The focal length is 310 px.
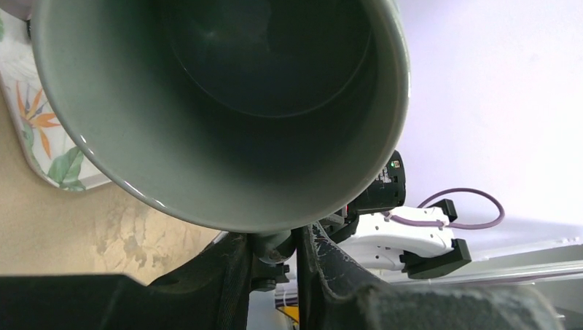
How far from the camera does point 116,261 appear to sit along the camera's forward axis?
1.245ft

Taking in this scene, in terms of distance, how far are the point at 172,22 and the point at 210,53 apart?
18mm

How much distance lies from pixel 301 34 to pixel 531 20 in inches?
31.55

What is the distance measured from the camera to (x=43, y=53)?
0.247ft

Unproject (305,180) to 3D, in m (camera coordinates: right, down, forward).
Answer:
(0.005, 0.005, 0.110)

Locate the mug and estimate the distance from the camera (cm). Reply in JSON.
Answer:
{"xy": [224, 105], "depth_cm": 14.1}

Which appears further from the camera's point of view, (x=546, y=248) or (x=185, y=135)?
(x=546, y=248)

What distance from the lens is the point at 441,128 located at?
0.768m

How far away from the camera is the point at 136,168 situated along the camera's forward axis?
95 mm

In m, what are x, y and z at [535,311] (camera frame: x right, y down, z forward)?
(0.024, 0.015, 0.030)

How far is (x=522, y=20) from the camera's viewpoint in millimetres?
673

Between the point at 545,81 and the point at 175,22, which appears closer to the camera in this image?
the point at 175,22

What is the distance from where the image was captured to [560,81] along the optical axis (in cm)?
71.0

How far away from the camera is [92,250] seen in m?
0.349

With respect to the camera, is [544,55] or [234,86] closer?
[234,86]

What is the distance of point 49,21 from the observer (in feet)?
0.241

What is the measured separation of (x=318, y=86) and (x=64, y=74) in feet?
0.290

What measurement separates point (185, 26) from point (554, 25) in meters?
0.863
